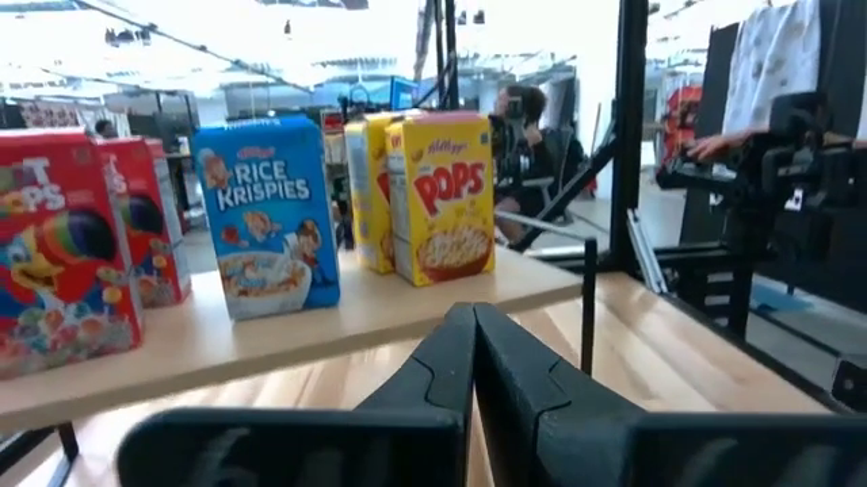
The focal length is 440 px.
Q1. To slide the blue cereal box at (260, 169) to the nearest side edge of the photo, which way should it move, right or left?
[1] right
[2] left
A1. [2] left

Q2. If someone blew on the red cereal box at (71, 303) from the side facing the middle of the photo, which way would it drift in the image, left or right?
[1] left
[2] right
A2. [1] left

